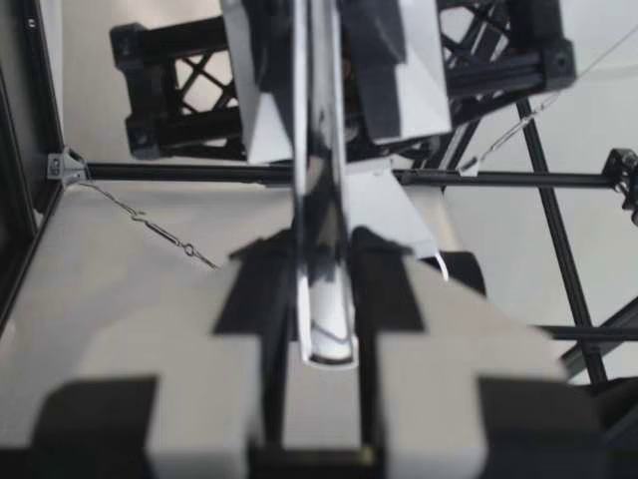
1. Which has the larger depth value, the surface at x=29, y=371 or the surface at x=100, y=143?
The surface at x=100, y=143.
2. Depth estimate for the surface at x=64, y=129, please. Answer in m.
0.968 meters.
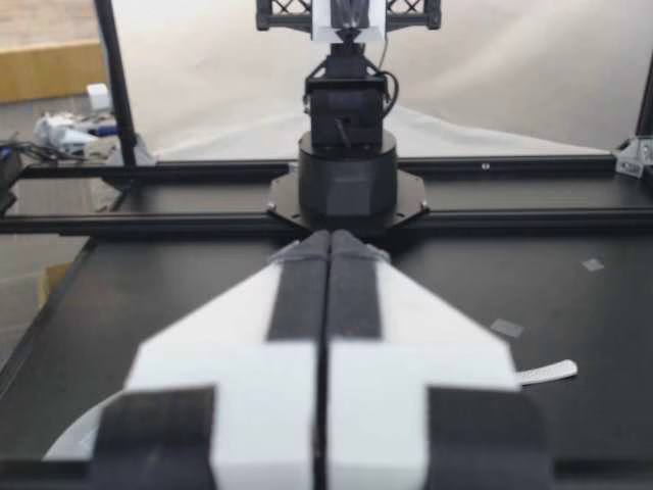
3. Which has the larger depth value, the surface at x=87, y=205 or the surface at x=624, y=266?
The surface at x=87, y=205.
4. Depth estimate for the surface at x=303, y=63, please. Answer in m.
1.039 meters.
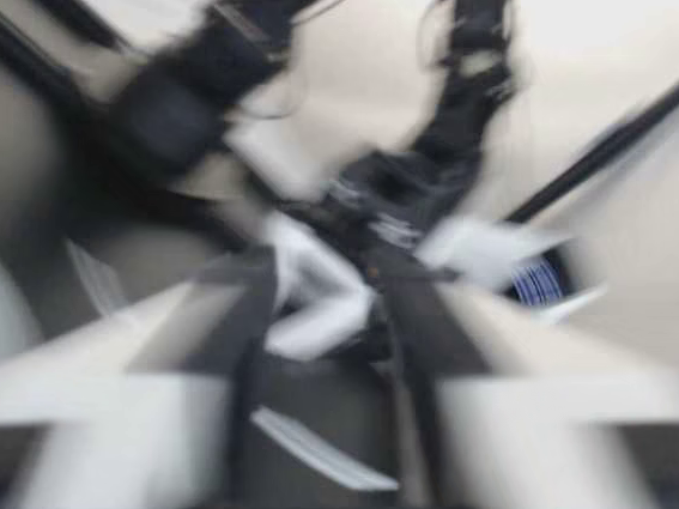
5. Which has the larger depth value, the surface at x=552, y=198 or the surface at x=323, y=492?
The surface at x=552, y=198.
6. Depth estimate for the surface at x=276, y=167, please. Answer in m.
1.041 meters.
